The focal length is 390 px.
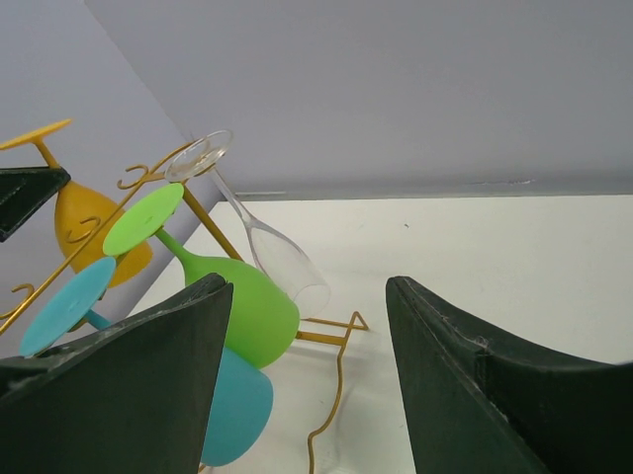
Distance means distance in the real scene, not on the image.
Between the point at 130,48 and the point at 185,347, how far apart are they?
2.792ft

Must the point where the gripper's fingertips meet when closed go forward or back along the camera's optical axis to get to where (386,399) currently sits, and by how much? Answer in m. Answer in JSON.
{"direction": "forward", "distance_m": 0.321}

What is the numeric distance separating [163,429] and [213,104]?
0.79m

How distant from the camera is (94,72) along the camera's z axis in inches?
29.50

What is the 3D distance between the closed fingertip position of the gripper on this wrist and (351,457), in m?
0.38

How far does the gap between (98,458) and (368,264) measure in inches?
23.21

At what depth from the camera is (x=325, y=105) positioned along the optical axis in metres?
0.68

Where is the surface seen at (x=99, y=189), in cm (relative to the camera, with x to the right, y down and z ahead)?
(-43.1, -9.0, 77.4)

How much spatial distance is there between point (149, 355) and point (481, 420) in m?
0.06

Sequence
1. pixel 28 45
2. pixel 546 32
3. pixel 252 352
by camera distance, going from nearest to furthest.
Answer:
1. pixel 252 352
2. pixel 546 32
3. pixel 28 45

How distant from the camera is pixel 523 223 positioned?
1.886 ft

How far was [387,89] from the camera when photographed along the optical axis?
0.61 meters

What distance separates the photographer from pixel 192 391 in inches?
4.12

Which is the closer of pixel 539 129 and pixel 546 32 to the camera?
pixel 546 32

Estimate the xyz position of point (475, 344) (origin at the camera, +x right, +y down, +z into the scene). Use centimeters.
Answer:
(3.3, 2.2, 7.9)

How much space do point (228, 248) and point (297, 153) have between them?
424mm

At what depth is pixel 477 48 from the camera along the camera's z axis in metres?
0.51

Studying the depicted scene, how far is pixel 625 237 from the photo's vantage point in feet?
1.62

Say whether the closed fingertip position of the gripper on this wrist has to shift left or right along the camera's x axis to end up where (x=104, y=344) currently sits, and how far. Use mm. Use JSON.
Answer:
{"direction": "left", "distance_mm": 39}

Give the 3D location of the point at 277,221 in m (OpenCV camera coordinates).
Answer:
(-0.078, -0.026, 0.830)

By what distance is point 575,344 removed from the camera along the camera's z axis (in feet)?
1.41

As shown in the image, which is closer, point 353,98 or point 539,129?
point 539,129

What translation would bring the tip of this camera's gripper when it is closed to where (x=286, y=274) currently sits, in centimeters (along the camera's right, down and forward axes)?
(-2.5, 2.2, 24.4)

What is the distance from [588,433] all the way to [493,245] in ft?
1.87

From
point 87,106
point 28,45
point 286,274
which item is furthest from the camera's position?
point 87,106

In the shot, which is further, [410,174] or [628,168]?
[410,174]

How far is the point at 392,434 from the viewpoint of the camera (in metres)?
0.44
